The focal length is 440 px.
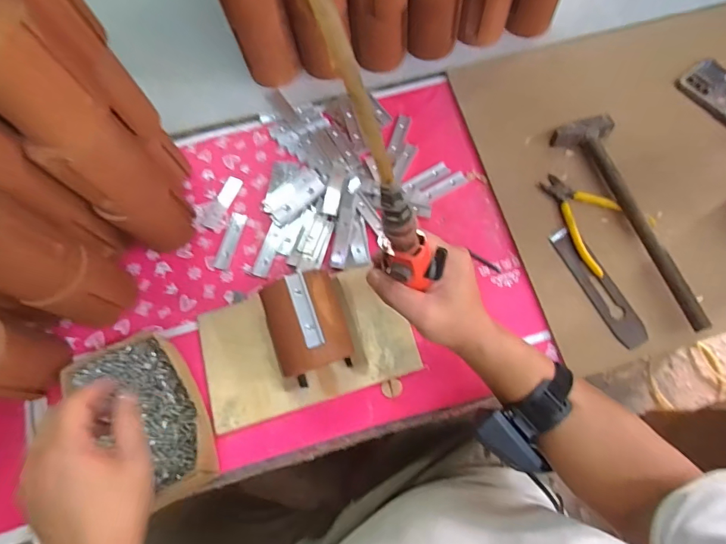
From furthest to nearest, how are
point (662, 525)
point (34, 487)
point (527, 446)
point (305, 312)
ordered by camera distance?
point (305, 312)
point (527, 446)
point (34, 487)
point (662, 525)

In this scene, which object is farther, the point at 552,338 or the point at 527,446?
the point at 552,338

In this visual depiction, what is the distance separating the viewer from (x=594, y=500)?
0.386 metres

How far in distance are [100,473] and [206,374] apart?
176 mm

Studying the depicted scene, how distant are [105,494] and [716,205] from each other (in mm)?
722

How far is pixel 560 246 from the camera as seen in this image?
21.53 inches

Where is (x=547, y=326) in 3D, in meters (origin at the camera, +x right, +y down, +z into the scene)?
(0.228, 0.067, 0.526)

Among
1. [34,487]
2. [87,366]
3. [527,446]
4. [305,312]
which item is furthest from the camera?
[87,366]

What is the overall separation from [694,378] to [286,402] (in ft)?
3.552

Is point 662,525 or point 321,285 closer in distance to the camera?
point 662,525

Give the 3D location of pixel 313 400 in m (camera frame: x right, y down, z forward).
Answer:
(-0.056, 0.149, 0.516)

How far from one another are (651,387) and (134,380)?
114.4 cm

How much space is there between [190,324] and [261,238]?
137 millimetres

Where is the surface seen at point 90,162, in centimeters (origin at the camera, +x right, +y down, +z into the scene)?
(-25.5, -10.4, 44.1)

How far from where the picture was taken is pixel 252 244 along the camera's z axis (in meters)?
0.592

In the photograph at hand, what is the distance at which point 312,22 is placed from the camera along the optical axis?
577mm

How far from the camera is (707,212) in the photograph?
0.534 m

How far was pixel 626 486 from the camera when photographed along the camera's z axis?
1.205 feet

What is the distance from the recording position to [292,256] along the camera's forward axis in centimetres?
57.9

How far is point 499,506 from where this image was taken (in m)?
0.467

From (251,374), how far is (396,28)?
491mm

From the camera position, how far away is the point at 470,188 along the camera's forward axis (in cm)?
59.3

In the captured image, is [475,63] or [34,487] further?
[475,63]
